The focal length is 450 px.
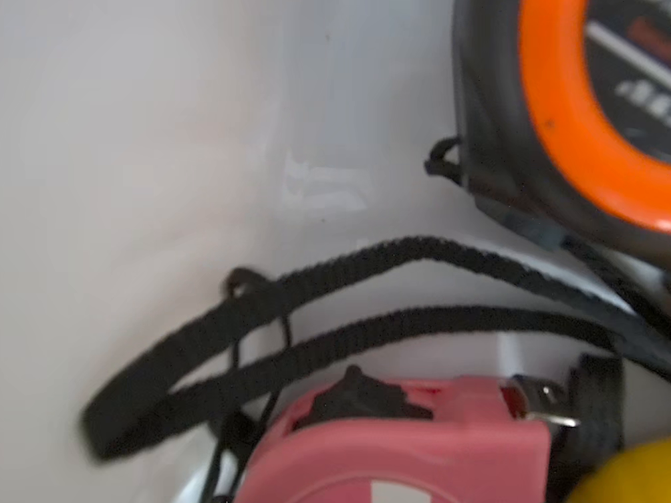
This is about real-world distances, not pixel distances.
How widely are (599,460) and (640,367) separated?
20 millimetres

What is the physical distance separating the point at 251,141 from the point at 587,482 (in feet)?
0.313

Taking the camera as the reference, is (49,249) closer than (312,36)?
No

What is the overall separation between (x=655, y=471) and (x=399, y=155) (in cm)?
7.6

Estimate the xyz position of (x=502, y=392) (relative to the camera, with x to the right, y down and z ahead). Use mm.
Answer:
(34, 27, 87)

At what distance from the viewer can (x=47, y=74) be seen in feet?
0.323

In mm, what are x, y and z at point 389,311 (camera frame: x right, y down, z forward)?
(12, 12, 96)

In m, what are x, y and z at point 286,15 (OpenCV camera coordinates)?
(-0.008, -0.041, 0.085)

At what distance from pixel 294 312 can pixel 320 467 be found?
0.033 m

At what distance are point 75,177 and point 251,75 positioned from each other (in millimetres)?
45

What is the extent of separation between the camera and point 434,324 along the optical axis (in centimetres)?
9.3

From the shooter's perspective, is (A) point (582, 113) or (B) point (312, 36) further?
(B) point (312, 36)

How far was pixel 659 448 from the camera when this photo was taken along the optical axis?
0.276ft

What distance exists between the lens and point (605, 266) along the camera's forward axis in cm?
7.9

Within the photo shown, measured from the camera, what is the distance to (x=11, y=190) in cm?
10.8

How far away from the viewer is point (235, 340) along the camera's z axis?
0.099m

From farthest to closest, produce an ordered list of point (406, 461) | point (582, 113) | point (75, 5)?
point (75, 5) → point (406, 461) → point (582, 113)

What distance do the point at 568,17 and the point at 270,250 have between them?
0.070 m

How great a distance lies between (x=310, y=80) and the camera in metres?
0.088

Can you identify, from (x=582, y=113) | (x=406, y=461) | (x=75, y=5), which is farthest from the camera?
(x=75, y=5)

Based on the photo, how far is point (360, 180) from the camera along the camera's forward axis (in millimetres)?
91

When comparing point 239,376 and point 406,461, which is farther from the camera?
point 239,376

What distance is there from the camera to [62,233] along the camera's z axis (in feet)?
0.355
